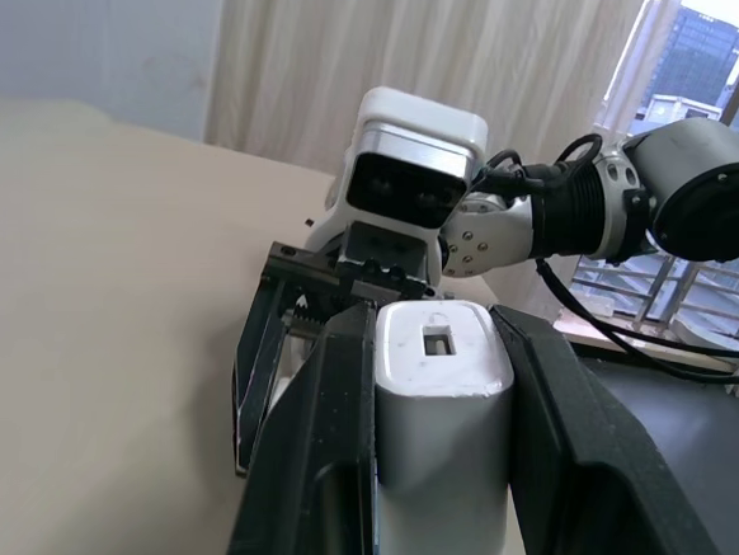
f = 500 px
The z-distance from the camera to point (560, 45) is 44.3 inches.
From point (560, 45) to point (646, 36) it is 11.8 inches.
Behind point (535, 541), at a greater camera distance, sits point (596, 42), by 42.1 inches.
